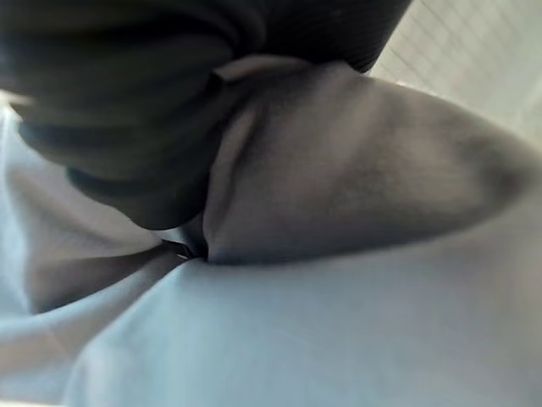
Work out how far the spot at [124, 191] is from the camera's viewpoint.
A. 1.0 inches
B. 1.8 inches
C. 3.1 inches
C. 3.1 inches
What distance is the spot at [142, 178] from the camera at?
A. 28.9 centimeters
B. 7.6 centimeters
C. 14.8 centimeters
B. 7.6 centimeters
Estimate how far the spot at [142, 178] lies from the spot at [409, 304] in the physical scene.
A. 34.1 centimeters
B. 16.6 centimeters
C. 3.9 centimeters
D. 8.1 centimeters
D. 8.1 centimeters
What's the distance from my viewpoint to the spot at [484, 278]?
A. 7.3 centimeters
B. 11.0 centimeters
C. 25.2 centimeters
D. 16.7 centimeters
A. 7.3 centimeters
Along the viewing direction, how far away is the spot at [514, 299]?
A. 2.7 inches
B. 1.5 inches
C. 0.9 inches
A. 2.7 inches
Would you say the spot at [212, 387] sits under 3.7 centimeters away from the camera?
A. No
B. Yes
A. No
